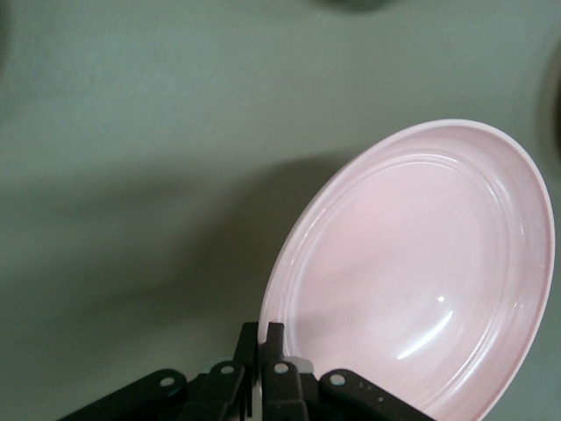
Prompt: I'm trying to tell which is farther from the camera, the spot at pixel (x=496, y=197) or the spot at pixel (x=131, y=245).
Response: The spot at pixel (x=131, y=245).

Prompt: please estimate depth for the spot at pixel (x=108, y=385)
Round it.
Response: Approx. 0.27 m.

Prompt: Depth estimate for the spot at pixel (x=143, y=307), please. Round it.
Response: Approx. 0.26 m.

Prompt: Depth of the spot at pixel (x=72, y=207) minus depth of the spot at pixel (x=396, y=304)? Round it.
Response: Approx. 0.04 m.

Prompt: Let me know the depth of the spot at pixel (x=156, y=367). Round it.
Response: Approx. 0.28 m.

Prompt: How far does the spot at pixel (x=131, y=245) sit from the spot at pixel (x=396, y=304)? Round it.
Response: Approx. 0.19 m.

Prompt: Now find how far the spot at pixel (x=72, y=207) is from the spot at pixel (x=108, y=385). Round it.
Response: Approx. 0.14 m.

